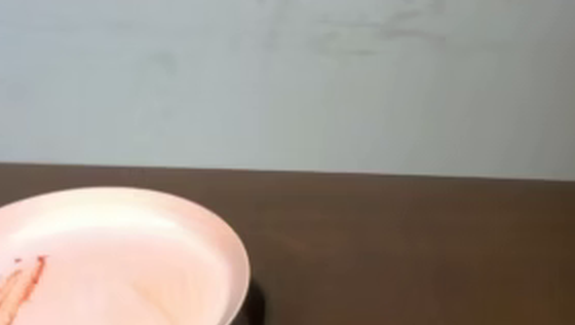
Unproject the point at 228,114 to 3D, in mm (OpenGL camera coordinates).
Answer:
(-49, 41, -613)

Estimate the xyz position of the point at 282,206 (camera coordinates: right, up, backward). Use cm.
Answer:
(-0.3, -3.8, -56.5)

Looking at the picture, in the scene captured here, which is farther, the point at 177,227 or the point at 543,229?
the point at 543,229

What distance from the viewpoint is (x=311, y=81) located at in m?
0.599

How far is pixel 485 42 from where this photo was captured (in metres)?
0.581

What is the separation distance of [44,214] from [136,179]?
15.0 centimetres

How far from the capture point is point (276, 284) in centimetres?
45.2

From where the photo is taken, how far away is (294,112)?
2.003 feet

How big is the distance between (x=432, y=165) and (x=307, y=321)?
26.9 centimetres

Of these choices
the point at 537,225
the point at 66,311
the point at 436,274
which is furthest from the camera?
the point at 537,225

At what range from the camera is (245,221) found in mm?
539

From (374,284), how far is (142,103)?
27.6 cm

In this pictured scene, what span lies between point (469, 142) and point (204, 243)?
11.65 inches

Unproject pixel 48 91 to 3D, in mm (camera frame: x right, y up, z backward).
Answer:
(-200, 58, -607)

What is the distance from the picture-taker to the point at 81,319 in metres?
0.394

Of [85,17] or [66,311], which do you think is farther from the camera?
[85,17]

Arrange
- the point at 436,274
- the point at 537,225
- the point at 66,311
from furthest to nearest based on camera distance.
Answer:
the point at 537,225 > the point at 436,274 > the point at 66,311

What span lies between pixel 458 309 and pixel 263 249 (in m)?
0.150

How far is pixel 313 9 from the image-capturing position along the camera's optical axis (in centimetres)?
57.5

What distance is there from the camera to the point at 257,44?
1.925ft

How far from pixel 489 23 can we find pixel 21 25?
0.388 m

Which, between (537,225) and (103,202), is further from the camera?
(537,225)

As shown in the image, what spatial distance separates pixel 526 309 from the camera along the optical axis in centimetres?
42.9
